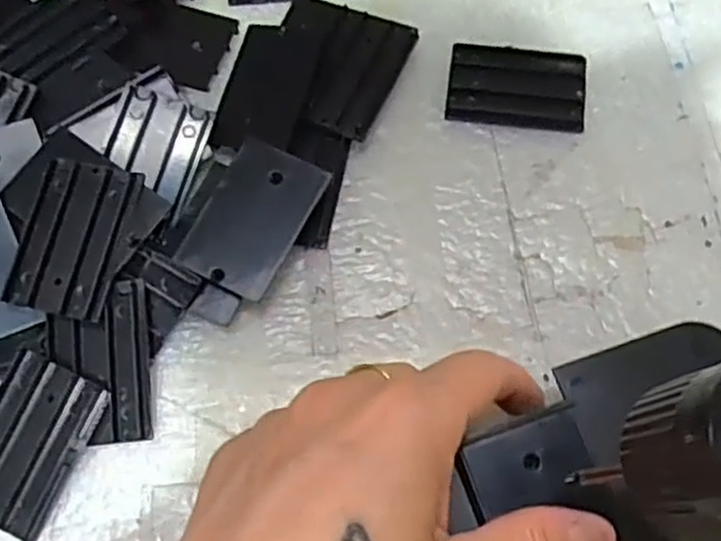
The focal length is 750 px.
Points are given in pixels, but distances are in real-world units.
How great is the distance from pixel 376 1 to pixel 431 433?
20.8 centimetres

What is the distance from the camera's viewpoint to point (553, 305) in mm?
271

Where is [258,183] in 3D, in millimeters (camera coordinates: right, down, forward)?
(-37, -32, 273)

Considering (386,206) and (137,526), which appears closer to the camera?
(137,526)

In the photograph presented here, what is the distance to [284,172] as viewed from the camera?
274mm

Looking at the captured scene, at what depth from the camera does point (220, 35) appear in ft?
1.020

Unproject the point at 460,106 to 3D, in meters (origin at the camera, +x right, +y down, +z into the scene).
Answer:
(0.040, -0.066, 0.299)

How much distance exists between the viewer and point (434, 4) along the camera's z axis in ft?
1.054

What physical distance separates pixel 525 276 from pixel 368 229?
6.1 centimetres

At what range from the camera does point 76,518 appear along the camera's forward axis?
0.248 metres

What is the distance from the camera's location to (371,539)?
16.3cm

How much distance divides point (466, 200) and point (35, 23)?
18.9cm

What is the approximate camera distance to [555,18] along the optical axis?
31.9 centimetres

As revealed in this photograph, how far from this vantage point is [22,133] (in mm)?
285

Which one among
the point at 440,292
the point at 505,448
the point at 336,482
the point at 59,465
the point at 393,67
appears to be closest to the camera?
the point at 336,482

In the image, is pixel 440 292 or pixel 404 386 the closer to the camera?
pixel 404 386

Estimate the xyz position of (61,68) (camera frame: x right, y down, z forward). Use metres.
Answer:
(-0.118, -0.080, 0.296)

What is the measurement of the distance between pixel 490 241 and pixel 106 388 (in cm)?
14.6

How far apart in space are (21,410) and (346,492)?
133 millimetres

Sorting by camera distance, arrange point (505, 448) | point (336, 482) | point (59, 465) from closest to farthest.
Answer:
point (336, 482) → point (505, 448) → point (59, 465)

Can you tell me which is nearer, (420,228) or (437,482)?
(437,482)

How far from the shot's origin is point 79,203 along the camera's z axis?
0.850ft

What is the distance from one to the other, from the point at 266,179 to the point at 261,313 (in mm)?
49
